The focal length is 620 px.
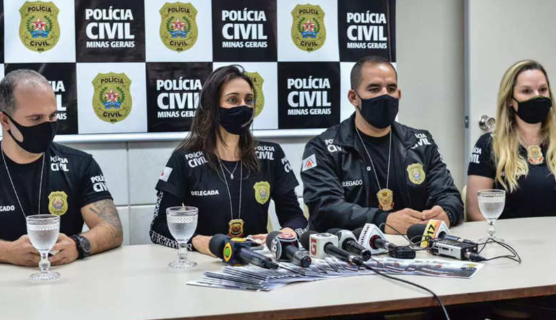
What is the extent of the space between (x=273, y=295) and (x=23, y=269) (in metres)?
0.81

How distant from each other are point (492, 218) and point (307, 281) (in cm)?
89

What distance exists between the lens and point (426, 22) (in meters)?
3.89

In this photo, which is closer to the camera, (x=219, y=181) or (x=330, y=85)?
(x=219, y=181)

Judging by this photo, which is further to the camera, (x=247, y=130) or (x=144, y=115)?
(x=144, y=115)

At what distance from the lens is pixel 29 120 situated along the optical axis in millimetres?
2358

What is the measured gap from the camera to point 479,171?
296cm

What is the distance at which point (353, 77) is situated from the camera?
9.89 feet

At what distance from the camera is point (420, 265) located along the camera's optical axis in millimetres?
1806

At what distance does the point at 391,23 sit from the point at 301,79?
0.66 metres

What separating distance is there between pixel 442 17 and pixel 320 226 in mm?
1917

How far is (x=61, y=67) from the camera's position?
3.27 meters

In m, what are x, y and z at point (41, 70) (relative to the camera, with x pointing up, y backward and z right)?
(0.47, -3.24, -1.24)

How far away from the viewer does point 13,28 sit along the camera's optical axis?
318cm

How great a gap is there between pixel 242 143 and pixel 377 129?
65cm

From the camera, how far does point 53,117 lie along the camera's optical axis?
240cm

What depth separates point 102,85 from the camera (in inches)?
130

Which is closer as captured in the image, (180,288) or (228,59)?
(180,288)

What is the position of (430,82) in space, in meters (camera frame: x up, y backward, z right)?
(0.49, -3.91, 0.96)

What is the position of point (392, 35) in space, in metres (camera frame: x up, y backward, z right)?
(0.75, -3.71, 0.69)

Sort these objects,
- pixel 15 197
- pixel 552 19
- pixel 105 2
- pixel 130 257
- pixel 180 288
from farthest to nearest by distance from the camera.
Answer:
pixel 552 19 → pixel 105 2 → pixel 15 197 → pixel 130 257 → pixel 180 288

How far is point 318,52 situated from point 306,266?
207 cm

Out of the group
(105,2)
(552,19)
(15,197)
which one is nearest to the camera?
(15,197)
